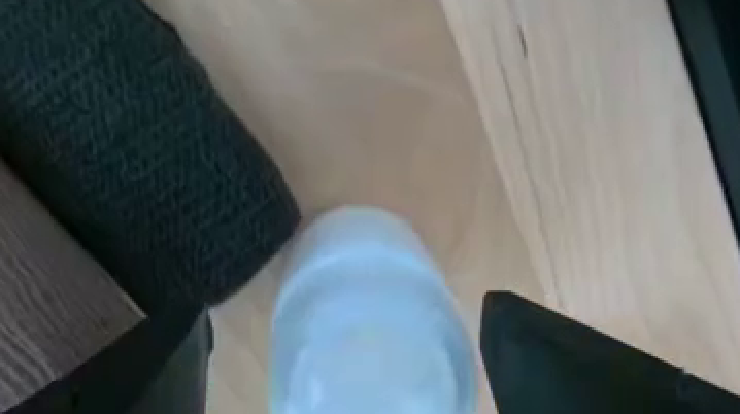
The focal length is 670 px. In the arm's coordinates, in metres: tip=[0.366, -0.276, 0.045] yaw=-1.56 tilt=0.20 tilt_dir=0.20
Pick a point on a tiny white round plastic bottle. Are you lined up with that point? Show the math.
Tiny white round plastic bottle: at (370, 347)
Spot straight below the gripper: (347, 314)
Gap right in the picture ≈ 0.003 m
Gap up in the picture ≈ -0.003 m
Picture right, in the arm's axes = (cos(yaw), sin(yaw)) = (cos(-1.56), sin(-1.56)) = (0.011, -1.000)
Picture up, in the arm's axes = (-sin(yaw), cos(yaw)) = (1.000, 0.011)
Move = gap right × picture right + gap up × picture up = 0.003 × (0.011, -1.000) + (-0.003) × (1.000, 0.011) = (-0.003, -0.003) m
Target = tip + move = (0.366, -0.276) + (-0.003, -0.003) = (0.363, -0.279) m
Distance to move = √((-0.003)² + (-0.003)²) = 0.004 m
Lined up (within 0.02 m)? 0.004 < 0.02, so yes
